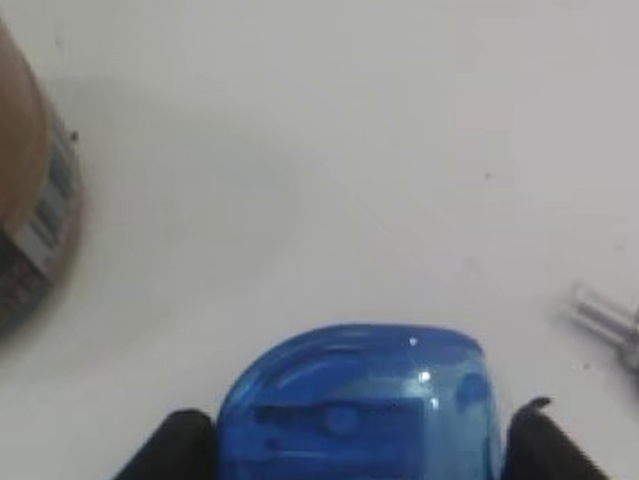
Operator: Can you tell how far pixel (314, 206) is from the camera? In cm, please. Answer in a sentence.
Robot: Pixel (314, 206) has a depth from the camera of 15.9 cm.
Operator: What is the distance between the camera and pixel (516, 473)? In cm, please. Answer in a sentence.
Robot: The depth of pixel (516, 473) is 10.6 cm.
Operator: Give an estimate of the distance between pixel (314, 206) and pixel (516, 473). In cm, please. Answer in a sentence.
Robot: The direct distance between pixel (314, 206) and pixel (516, 473) works out to 6.8 cm.
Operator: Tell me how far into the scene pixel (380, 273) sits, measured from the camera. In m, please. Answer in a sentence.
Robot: Pixel (380, 273) has a depth from the camera of 0.154 m.
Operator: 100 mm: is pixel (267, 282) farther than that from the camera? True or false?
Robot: true
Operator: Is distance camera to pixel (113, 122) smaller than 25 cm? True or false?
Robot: true
